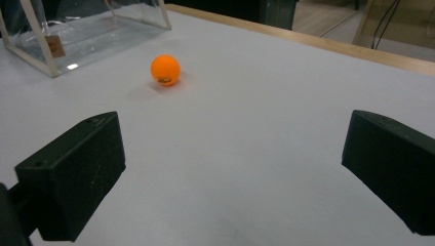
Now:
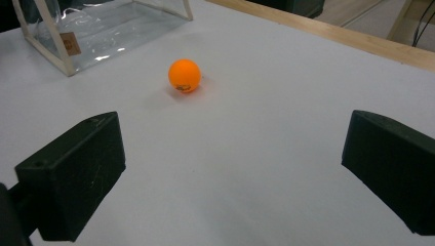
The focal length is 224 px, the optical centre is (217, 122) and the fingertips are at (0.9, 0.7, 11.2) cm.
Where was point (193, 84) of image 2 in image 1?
[173, 76]
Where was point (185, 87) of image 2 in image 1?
[166, 79]
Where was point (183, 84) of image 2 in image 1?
[164, 76]
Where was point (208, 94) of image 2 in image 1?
[189, 87]
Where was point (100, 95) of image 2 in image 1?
[85, 92]
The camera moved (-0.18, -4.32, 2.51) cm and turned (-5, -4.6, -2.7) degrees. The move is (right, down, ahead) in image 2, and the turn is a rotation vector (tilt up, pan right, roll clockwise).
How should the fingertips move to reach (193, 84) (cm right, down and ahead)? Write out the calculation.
In image 1: (173, 76)
Lens distortion: small
Corrected for the turn = (173, 76) rotated by (5, 4.6, 2.7) degrees = (193, 54)
Shift in y = 54 - 84 = -30 px
Pixels from centre = 54 - 122 = -68 px
Depth = (focal length × move down - pixels from centre × move ahead) / shift = (224 × (-4.32) - (-68) × 2.51) / (-30) = (-967.68 - (-170.68)) / (-30) = -797 / (-30) = 26.6 cm
Right of the camera = (x - centre x) × depth / focal length = (193 - 217) × 26.6 / 224 = -2.9 cm
Down from the camera = (y - centre y) × depth / focal length = (84 - 122) × 26.6 / 224 = -4.5 cm
From the fingertips = (right, down, depth) - fingertips = (-2.9, -4.5, 26.6) - (0.9, 0.7, 11.2) = (-3.8, -5.2, 15.4) cm
Between the fingers? no
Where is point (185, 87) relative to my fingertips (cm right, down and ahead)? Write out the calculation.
In image 1: (166, 79)
Lens distortion: small
Corrected for the turn = (166, 79) rotated by (5, 4.6, 2.7) degrees = (186, 57)
Shift in y = 57 - 87 = -30 px
Pixels from centre = 57 - 122 = -65 px
Depth = (focal length × move down - pixels from centre × move ahead) / shift = (224 × (-4.32) - (-65) × 2.51) / (-30) = (-967.68 - (-163.15)) / (-30) = -804.53 / (-30) = 26.8 cm
Right of the camera = (x - centre x) × depth / focal length = (185 - 217) × 26.8 / 224 = -3.8 cm
Down from the camera = (y - centre y) × depth / focal length = (87 - 122) × 26.8 / 224 = -4.2 cm
From the fingertips = (right, down, depth) - fingertips = (-3.8, -4.2, 26.8) - (0.9, 0.7, 11.2) = (-4.7, -4.9, 15.6) cm
Between the fingers? no
